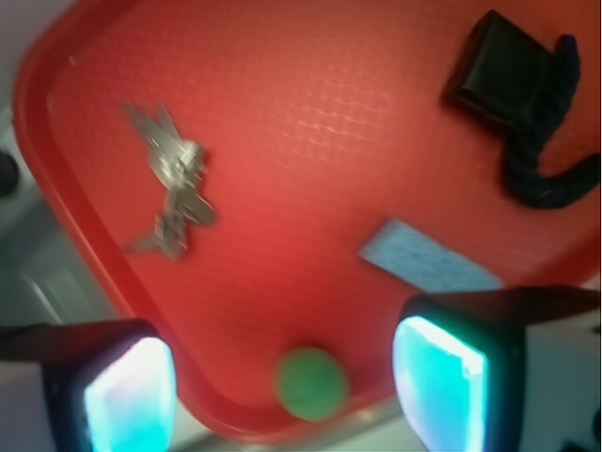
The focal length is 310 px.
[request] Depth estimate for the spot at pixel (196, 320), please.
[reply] Somewhere near 0.208 m.
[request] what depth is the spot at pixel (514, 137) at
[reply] I'd say 0.162 m.
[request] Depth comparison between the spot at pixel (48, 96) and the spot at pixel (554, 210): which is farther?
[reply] Probably the spot at pixel (48, 96).
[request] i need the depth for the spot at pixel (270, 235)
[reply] Roughly 0.193 m.
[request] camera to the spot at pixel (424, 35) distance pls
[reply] The depth is 0.164 m.
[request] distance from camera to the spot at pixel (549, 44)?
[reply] Estimated at 0.155 m.
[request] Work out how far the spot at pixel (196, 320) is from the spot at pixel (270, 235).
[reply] Straight line: 0.078 m.
